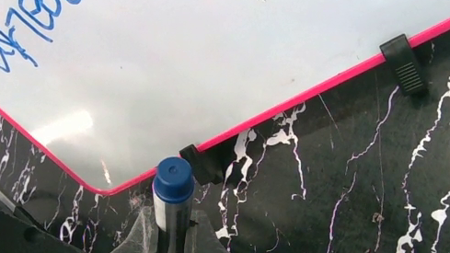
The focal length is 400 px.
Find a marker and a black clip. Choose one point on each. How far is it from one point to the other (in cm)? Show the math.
Marker: pixel (174, 185), depth ≈ 10.0 cm
Black clip: pixel (397, 49), depth ≈ 20.3 cm
Difference across the image ≈ 12.7 cm
Depth difference = 20.3 - 10.0 = 10.3 cm
Total distance = √(difference across the image² + depth difference²) = √(12.7² + 10.3²) = 16.4 cm
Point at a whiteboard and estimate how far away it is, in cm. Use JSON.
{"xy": [136, 49], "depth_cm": 25.7}
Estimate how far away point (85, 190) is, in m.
0.441
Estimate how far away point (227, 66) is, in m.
0.247
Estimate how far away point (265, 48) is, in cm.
23.2
